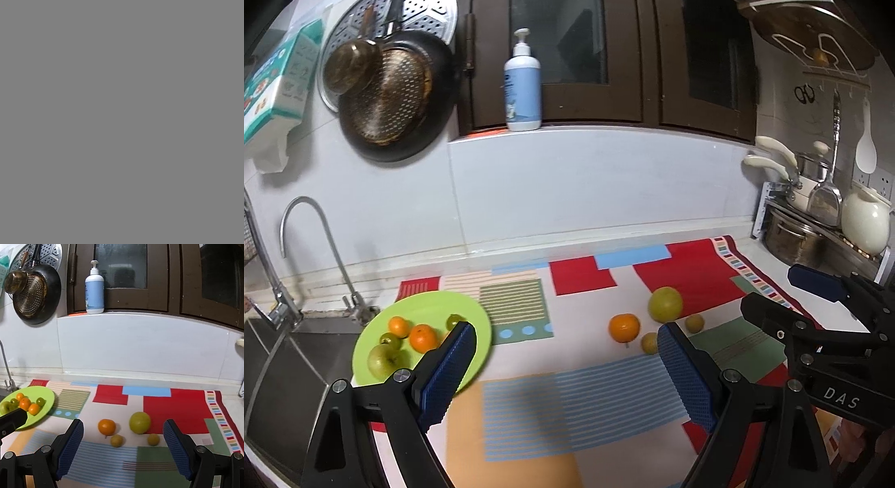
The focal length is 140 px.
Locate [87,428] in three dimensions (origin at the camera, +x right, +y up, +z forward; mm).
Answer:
(-84, -146, 302)

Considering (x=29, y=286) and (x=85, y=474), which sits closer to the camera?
(x=85, y=474)

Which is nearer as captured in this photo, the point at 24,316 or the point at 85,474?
the point at 85,474

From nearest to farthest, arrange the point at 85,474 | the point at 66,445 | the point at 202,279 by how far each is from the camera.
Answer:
the point at 66,445 → the point at 85,474 → the point at 202,279

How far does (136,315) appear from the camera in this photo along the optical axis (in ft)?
1.30

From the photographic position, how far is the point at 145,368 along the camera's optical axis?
17.95 inches

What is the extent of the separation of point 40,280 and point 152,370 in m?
0.48

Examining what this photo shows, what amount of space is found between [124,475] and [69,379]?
0.38m

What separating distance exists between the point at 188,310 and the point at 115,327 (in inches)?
10.41

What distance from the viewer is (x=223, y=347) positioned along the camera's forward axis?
38.9 cm

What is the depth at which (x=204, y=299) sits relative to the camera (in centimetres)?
39.7

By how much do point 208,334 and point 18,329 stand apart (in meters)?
0.70

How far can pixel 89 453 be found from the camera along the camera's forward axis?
0.774 ft

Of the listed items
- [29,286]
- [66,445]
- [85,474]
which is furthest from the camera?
[29,286]

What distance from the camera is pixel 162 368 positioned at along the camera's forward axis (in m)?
0.45

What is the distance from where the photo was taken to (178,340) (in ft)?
1.33

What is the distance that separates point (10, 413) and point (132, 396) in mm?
363

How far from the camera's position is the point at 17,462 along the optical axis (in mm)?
52

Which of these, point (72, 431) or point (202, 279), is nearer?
point (72, 431)

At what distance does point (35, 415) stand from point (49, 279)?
40.8 centimetres

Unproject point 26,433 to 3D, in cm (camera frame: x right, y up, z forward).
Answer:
(-24.1, -16.0, 26.1)

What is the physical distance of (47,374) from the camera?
1.617 feet

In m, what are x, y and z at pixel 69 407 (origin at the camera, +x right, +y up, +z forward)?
(-0.152, -0.117, 0.371)
